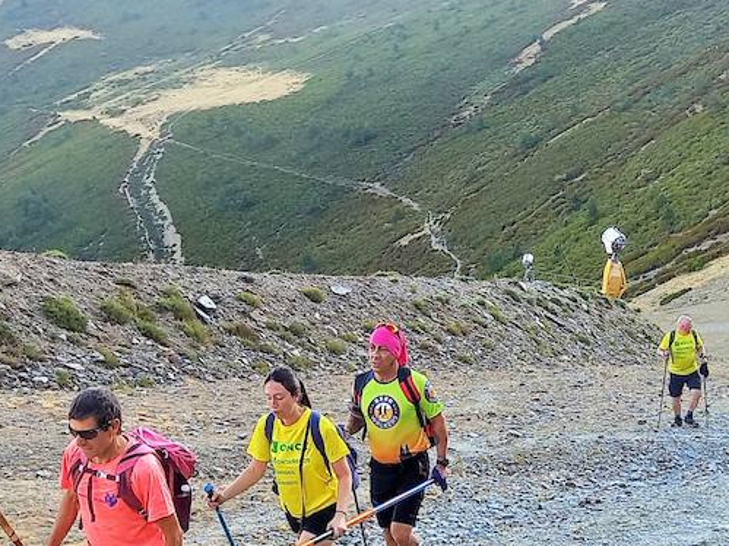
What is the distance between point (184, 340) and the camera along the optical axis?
21890 millimetres

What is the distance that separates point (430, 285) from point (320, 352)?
20.9ft

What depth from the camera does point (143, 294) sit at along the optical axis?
23.0 m

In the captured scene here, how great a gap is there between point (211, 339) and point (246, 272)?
4402mm

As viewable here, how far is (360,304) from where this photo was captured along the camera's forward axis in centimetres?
2661

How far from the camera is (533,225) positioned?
73844mm

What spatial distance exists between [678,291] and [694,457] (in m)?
37.2

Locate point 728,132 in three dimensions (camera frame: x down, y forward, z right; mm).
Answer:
(-9396, 73633, 24481)

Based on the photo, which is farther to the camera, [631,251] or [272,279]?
[631,251]

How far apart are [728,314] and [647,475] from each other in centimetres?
3076

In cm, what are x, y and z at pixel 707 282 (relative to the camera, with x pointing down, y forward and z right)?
(46, 5152, 1635)

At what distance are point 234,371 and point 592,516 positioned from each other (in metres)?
10.3

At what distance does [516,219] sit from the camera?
7599 centimetres

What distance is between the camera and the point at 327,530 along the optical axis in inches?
323

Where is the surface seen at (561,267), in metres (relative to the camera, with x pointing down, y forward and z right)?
(-0.25, 64.13, 11.59)

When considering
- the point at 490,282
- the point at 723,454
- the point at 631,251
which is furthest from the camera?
the point at 631,251

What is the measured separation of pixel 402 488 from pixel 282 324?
14874 mm

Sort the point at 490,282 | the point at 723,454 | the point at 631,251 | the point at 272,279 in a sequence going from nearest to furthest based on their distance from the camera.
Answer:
the point at 723,454, the point at 272,279, the point at 490,282, the point at 631,251

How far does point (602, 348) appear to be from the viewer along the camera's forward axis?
3127 centimetres

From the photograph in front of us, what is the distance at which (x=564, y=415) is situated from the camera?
19857 mm

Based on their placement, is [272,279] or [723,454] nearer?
[723,454]

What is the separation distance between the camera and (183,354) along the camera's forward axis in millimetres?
21453

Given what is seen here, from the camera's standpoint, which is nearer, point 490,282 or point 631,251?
point 490,282
